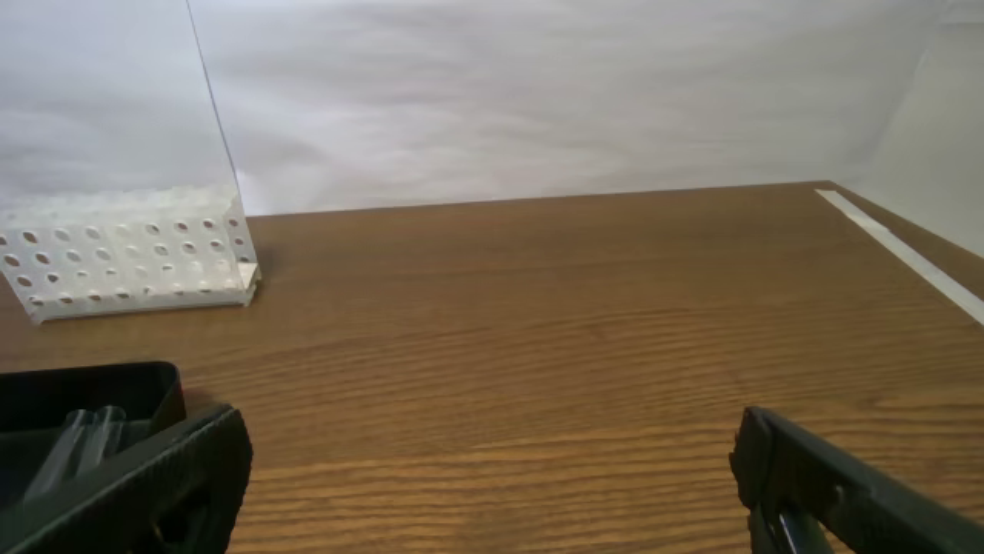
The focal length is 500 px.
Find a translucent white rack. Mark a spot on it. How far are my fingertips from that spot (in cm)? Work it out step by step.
Where the fingertips would meet: pixel (494, 430), depth ≈ 9.8 cm
Translucent white rack: pixel (108, 253), depth ≈ 40.9 cm
Forward = object depth - fingertip depth = 40.9 - 9.8 = 31.1 cm
Right of the fingertips ≈ -31.7 cm
Down from the fingertips ≈ -5.3 cm
Total distance = √(forward² + right² + down²) = √(31.1² + (-31.7)² + (-5.3)²) = 44.7 cm
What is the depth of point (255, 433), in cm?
9.5
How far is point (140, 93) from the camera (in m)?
0.523
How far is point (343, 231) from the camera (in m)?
0.572
